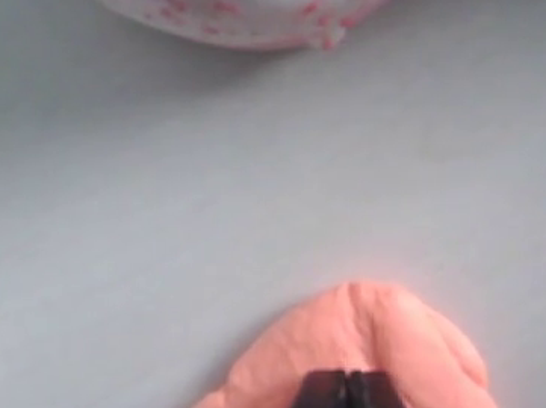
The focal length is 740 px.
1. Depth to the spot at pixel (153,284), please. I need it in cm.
I'd estimate 13.2 cm.
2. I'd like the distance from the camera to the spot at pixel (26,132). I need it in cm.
The spot at pixel (26,132) sits about 13.2 cm away.
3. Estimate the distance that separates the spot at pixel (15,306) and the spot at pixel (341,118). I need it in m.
Somewhere around 0.065 m.
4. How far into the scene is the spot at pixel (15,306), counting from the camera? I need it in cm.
13.5 cm.
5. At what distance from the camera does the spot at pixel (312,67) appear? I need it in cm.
12.6 cm or so.
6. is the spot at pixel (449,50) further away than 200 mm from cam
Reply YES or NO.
NO
